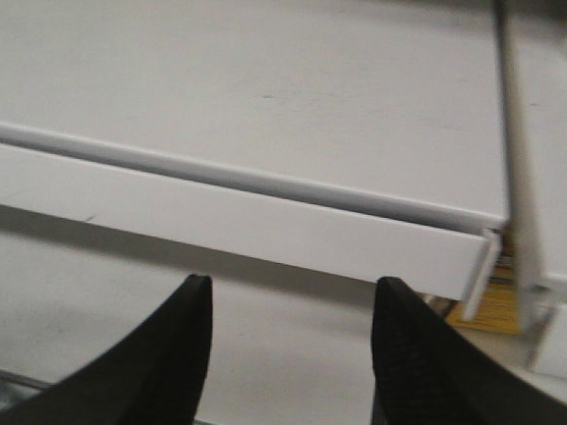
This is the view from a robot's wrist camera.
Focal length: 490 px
<question>Depth comparison between the spot at (9, 164) and the spot at (358, 338): which is farther?</question>
<answer>The spot at (358, 338), I'd say.</answer>
<question>Quick one: depth of the spot at (126, 197) in cm?</question>
<answer>20.2 centimetres, roughly.</answer>
<question>quick check: the spot at (426, 241) or the spot at (48, 57) closer to cam?</question>
<answer>The spot at (426, 241) is nearer the lens.</answer>
<question>From where the camera is, is the spot at (177, 346) the more distant one compared to the spot at (363, 145)? Write 1 for yes and 0 for no.</question>
<answer>0</answer>
<question>Can you estimate how far the spot at (363, 145) is from the spot at (177, 346) in cm?</question>
<answer>That's roughly 13.6 centimetres.</answer>
<question>Say how far the spot at (358, 338) is from the spot at (426, 241). Give it in cm.</question>
<answer>~31.4 centimetres</answer>
